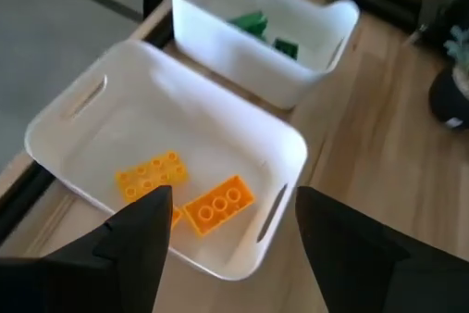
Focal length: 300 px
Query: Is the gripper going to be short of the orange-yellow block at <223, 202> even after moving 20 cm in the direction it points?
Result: No
